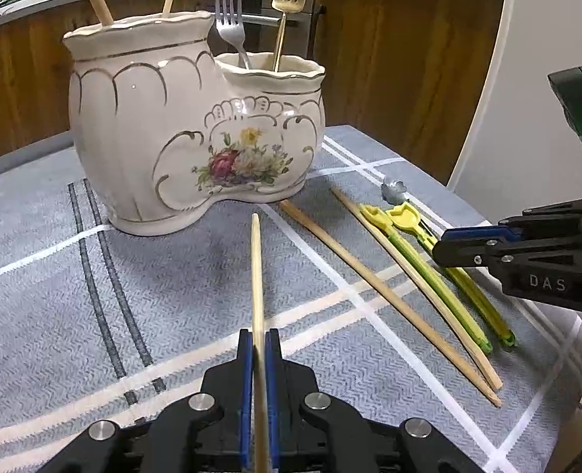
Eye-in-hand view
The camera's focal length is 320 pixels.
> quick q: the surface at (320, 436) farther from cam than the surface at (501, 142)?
No
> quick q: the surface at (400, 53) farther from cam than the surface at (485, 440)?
Yes
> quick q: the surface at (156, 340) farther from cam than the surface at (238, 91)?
No
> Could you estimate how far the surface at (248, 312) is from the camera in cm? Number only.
16
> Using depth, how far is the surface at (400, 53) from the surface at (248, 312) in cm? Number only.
49
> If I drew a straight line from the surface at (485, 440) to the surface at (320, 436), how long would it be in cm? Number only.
12
